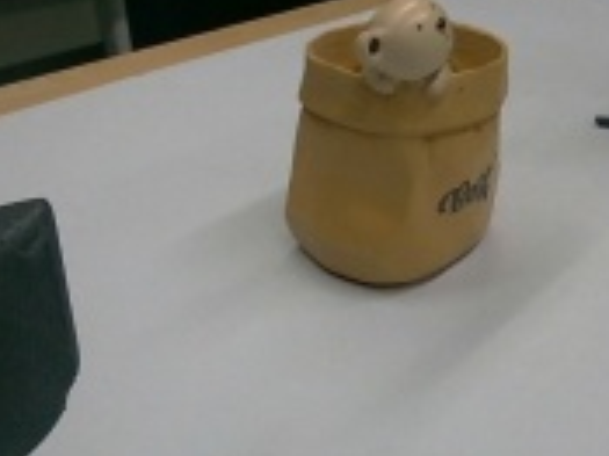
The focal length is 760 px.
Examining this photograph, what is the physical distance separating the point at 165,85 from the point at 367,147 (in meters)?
0.25

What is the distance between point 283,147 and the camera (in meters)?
0.39

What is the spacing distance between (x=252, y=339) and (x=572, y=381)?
0.342 ft

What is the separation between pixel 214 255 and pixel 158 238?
1.11 inches

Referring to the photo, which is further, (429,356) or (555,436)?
(429,356)

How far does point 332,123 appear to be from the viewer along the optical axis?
25.4cm

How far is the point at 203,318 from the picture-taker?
0.866ft

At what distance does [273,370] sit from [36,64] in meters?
1.78

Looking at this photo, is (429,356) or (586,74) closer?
(429,356)

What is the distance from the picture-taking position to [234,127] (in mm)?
410

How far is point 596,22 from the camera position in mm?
581

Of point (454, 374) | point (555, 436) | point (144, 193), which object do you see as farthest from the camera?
point (144, 193)

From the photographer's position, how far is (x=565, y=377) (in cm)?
22.7

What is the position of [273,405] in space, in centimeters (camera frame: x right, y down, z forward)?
(-0.9, 5.3, 22.5)

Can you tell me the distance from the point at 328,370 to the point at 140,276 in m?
0.09

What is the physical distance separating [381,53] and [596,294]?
12.0 centimetres

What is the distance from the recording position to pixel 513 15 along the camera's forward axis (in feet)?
1.98

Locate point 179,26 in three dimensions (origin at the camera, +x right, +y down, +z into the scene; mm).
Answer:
(-383, -630, 2432)

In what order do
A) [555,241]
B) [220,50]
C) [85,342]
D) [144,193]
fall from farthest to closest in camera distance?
[220,50] > [144,193] > [555,241] > [85,342]

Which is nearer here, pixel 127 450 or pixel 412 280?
pixel 127 450

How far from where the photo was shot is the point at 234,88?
460mm

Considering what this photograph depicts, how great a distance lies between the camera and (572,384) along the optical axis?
8.86 inches

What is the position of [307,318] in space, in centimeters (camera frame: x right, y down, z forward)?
(0.2, 3.1, 26.1)
